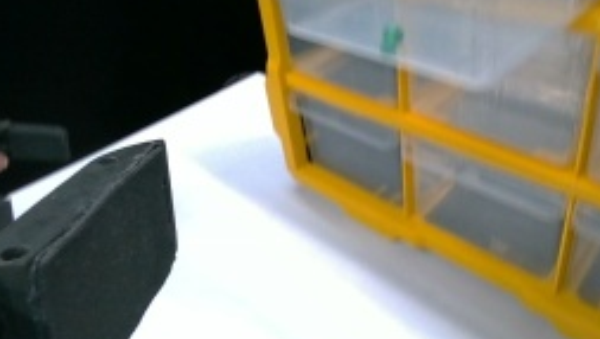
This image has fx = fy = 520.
camera-to-surface at (297, 124) minus camera-to-surface at (406, 131)?
A: 111 mm B: 53 mm C: 25 mm D: 232 mm
-> A
camera-to-surface at (262, 216) minus camera-to-surface at (591, 50)?
A: 139 mm B: 245 mm C: 45 mm D: 79 mm
-> B
camera-to-surface at (492, 337) minus camera-to-surface at (337, 29)?
A: 509 mm B: 238 mm C: 112 mm
-> C
